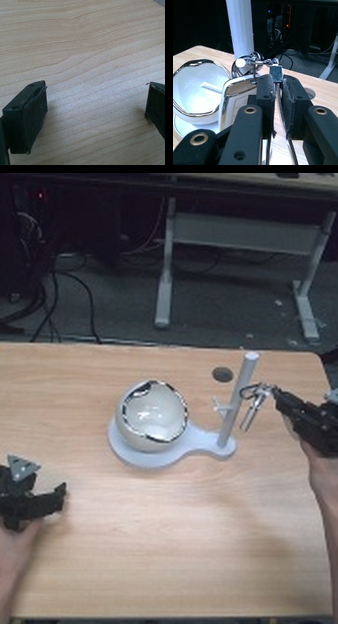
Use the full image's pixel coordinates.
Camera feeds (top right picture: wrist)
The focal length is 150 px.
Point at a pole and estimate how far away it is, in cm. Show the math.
Location: (241, 27)
Edges: (230, 29), (252, 28)
Span in the image = √((252 - 230)² + (29 - 28)²) = 22 px
Actual span ≈ 2.0 cm
Depth = focal length × actual span / span in the image = 150 × 2.0 / 22 = 13.6 cm
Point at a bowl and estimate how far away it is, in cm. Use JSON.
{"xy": [192, 89], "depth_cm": 33.2}
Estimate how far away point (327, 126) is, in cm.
6.1
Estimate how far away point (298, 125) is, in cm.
8.0
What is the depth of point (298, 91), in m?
0.084
